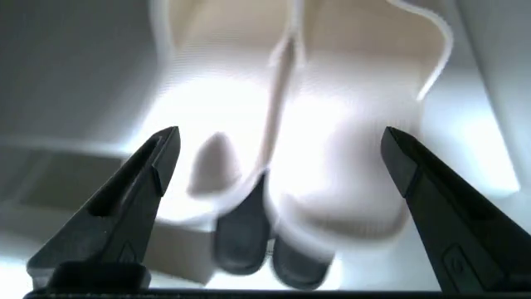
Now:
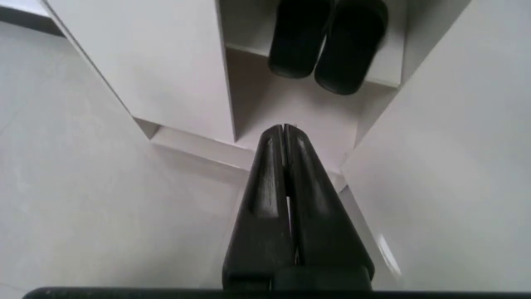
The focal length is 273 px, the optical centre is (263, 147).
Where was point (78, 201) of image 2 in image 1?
out of view
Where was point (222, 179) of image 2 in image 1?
out of view
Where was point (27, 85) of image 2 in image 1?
out of view
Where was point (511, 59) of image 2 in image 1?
out of view
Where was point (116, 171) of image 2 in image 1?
out of view
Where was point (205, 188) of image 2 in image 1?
out of view
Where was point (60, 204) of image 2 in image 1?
out of view
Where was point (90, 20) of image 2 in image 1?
out of view
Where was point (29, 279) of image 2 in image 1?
out of view
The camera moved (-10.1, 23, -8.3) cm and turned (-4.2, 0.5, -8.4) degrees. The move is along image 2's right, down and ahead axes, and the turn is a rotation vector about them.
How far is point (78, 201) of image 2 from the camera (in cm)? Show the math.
In image 1: out of view, so can't triangulate
Depth: about 76.9 cm
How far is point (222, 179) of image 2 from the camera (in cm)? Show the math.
In image 1: out of view, so can't triangulate
Depth: about 79.2 cm
